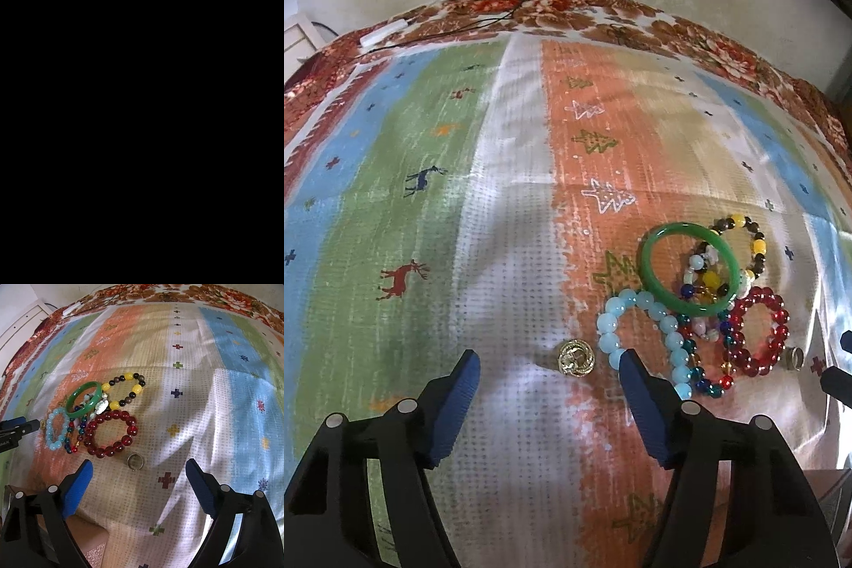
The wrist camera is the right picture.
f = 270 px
Prompt: is the surface at x=605, y=287 further away than 20 inches from cam
Write 1 for yes and 0 for no.
Response: 0

Prompt: is the surface at x=524, y=270 nearer to camera compared to the surface at x=418, y=333
Write 1 for yes and 0 for no.
Response: 0

Prompt: Range to the surface at x=630, y=171?
Response: Depth: 8.2 inches.

Prompt: Taking depth into account, what's the distance between the surface at x=630, y=171 and the surface at x=524, y=270?
Response: approx 5.0 inches

Prompt: The surface at x=564, y=515 — depth?
Response: Looks like 4.0 inches.

Prompt: farther from camera: the surface at x=558, y=419 than the surface at x=676, y=77? Write 1 for yes and 0 for no.
Response: 0

